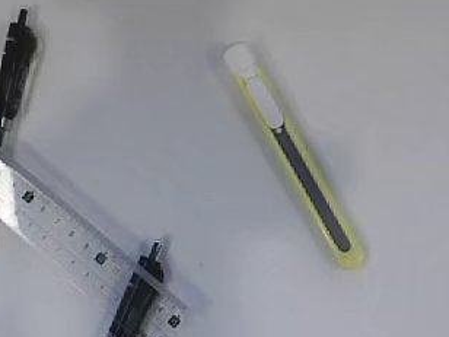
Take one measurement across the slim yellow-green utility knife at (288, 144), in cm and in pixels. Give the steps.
Physical span ≈ 12.8 cm
Endpoints: (233, 46), (357, 267)
Apparent span = √((357 - 233)² + (267 - 46)²) = 253 px
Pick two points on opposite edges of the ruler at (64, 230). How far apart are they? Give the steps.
Physical span ≈ 2.8 cm
Endpoints: (44, 254), (79, 213)
Apparent span = √((79 - 44)² + (254 - 213)²) = 54 px
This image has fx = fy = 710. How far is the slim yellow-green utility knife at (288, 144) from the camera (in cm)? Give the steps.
Depth = focal length × physical span / apparent span = 710 × 12.8 / 253 = 35.9 cm
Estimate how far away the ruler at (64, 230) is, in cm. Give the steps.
Depth = focal length × physical span / apparent span = 710 × 2.8 / 54 = 36.8 cm
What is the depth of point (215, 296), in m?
0.370
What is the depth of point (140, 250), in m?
0.374
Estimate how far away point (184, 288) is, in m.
0.371
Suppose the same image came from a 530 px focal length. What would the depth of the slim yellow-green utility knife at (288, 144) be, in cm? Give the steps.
Depth = focal length × physical span / apparent span = 530 × 12.8 / 253 = 26.8 cm
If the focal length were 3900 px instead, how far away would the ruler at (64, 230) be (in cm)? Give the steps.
Depth = focal length × physical span / apparent span = 3900 × 2.8 / 54 = 202.2 cm
